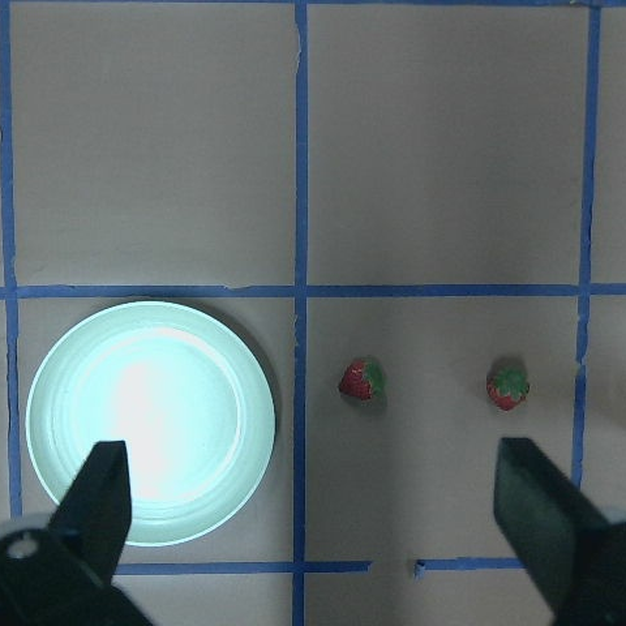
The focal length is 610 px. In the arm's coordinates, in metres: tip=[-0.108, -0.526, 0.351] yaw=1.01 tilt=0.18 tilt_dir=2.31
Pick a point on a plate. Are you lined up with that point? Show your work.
Plate: at (157, 377)
Where the gripper would land: (271, 341)
Error right in the image ≈ -0.095 m
Error up in the image ≈ -0.028 m
Image right, in the arm's axes = (cos(yaw), sin(yaw)) = (cos(1.01), sin(1.01)) = (0.532, 0.847)
Image up, in the arm's axes = (-sin(yaw), cos(yaw)) = (-0.847, 0.532)
Move = error right · image right + error up · image up = -0.095 · (0.532, 0.847) + (-0.028) · (-0.847, 0.532) = (-0.027, -0.095) m
Target = tip + move = (-0.108, -0.526) + (-0.027, -0.095) = (-0.135, -0.621) m
Distance to move = √((-0.027)² + (-0.095)²) = 0.099 m
Lined up (within 0.02 m)? 0.099 ≥ 0.02, so no
